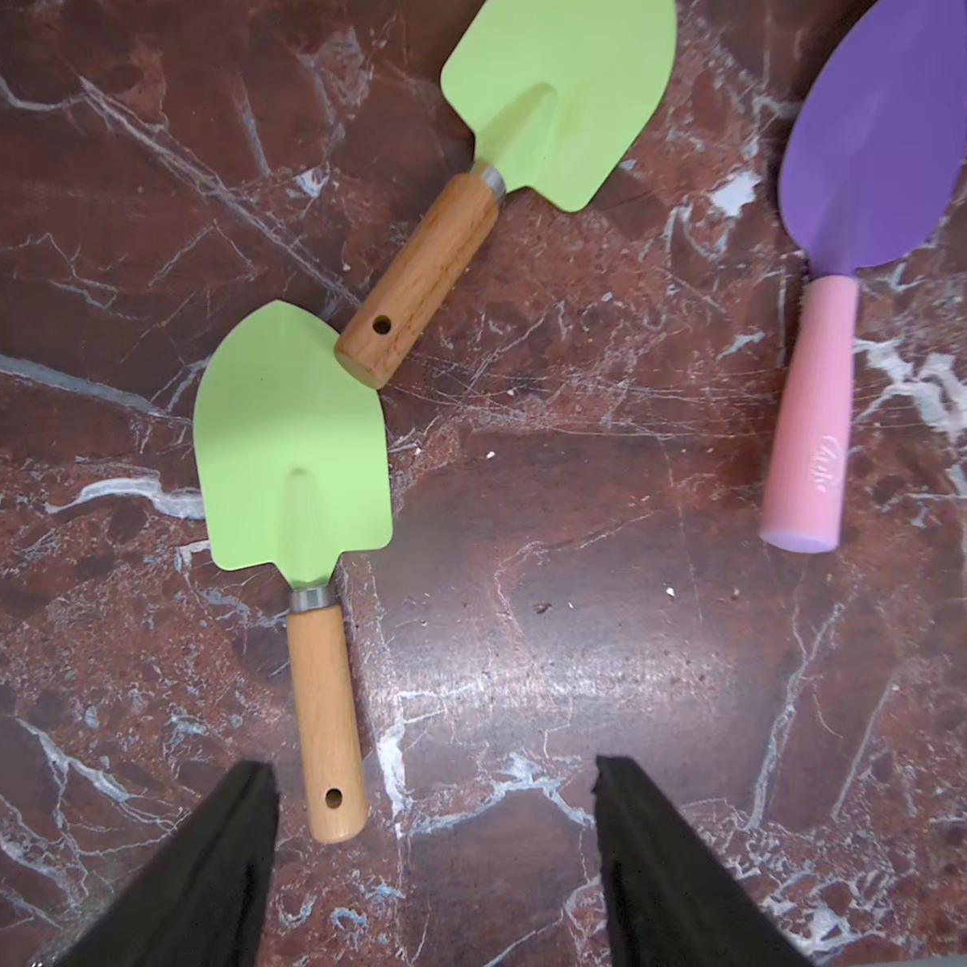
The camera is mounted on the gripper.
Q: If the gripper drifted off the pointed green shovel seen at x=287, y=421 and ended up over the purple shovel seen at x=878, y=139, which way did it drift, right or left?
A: right
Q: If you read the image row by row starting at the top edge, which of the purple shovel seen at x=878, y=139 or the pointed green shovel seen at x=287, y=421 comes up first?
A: the purple shovel
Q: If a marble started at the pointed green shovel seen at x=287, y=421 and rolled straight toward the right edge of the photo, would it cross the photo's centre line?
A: yes
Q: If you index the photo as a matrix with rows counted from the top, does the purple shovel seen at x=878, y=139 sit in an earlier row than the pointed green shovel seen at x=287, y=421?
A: yes
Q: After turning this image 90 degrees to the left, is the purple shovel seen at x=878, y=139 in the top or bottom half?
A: top
